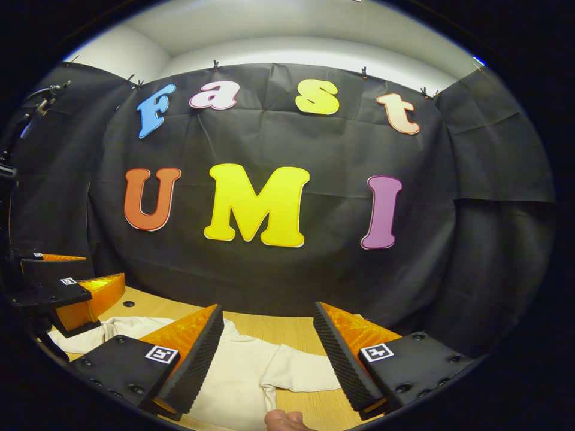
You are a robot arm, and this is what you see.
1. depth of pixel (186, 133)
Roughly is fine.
66 cm
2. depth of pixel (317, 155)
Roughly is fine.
68 cm
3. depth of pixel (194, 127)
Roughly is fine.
66 cm
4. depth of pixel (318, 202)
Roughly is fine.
68 cm
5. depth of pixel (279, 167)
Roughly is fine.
68 cm
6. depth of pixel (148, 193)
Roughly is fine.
66 cm
